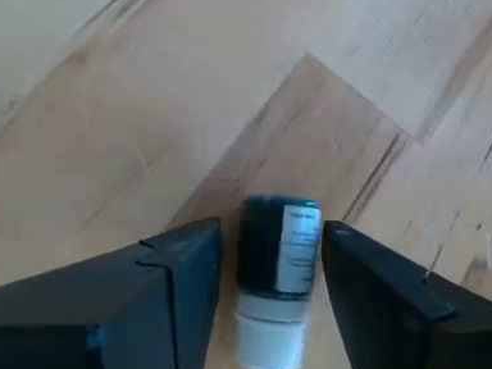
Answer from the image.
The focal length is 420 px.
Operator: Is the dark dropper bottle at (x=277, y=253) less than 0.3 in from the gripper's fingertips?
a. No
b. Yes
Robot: a.
